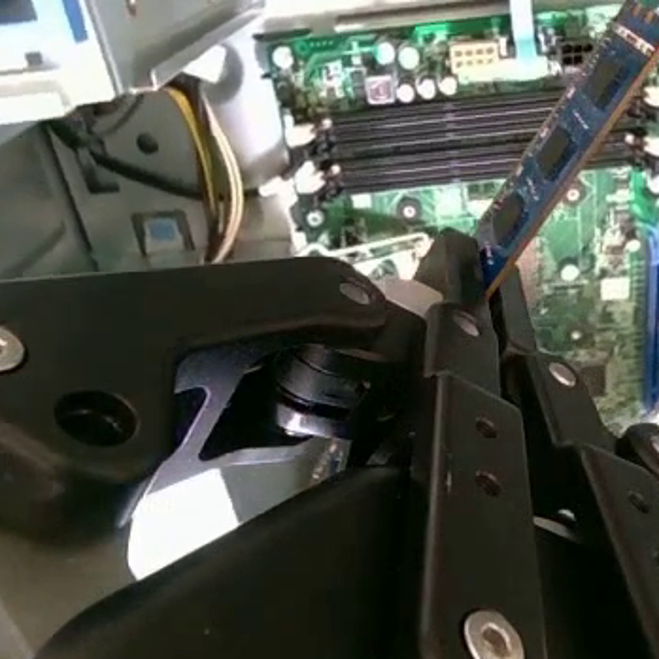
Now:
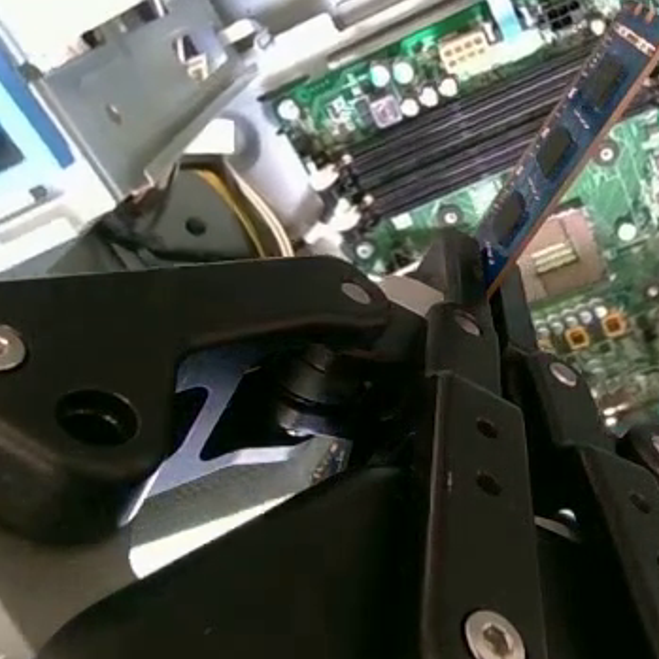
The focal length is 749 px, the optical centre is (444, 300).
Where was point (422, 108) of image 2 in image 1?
[416, 97]
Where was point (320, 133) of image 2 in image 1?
[306, 90]
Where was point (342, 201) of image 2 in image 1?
[309, 163]
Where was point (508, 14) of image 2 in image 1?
[528, 34]
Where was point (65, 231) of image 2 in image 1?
[51, 108]
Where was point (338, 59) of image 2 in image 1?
[346, 24]
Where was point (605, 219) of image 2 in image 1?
[552, 255]
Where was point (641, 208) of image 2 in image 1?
[588, 255]
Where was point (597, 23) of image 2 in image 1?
hidden
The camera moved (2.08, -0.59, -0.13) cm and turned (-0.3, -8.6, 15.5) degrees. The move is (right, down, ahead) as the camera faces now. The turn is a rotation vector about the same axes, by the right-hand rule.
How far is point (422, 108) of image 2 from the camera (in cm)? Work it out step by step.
In image 1: (416, 97)
Lens distortion: small
Without the rotation = (416, 97) rotated by (0.3, 8.6, -15.5) degrees = (473, 93)
Disparity in x = 473 - 422 = 51 px
Pixels from centre = 473 - 444 = 29 px
Depth = (focal length · move right - pixels from centre · move ahead) / disparity = (749 · 2.08 - 29 · (-0.13)) / 51 = (1557.92 - (-3.77)) / 51 = 1561.69 / 51 = 30.6 cm
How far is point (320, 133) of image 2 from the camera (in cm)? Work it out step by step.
In image 1: (306, 90)
Lens distortion: small
Without the rotation = (306, 90) rotated by (0.3, 8.6, -15.5) degrees = (368, 119)
Disparity in x = 368 - 320 = 48 px
Pixels from centre = 368 - 444 = -76 px
Depth = (focal length · move right - pixels from centre · move ahead) / disparity = (749 · 2.08 - (-76) · (-0.13)) / 48 = (1557.92 - 9.88) / 48 = 1548.04 / 48 = 32.3 cm
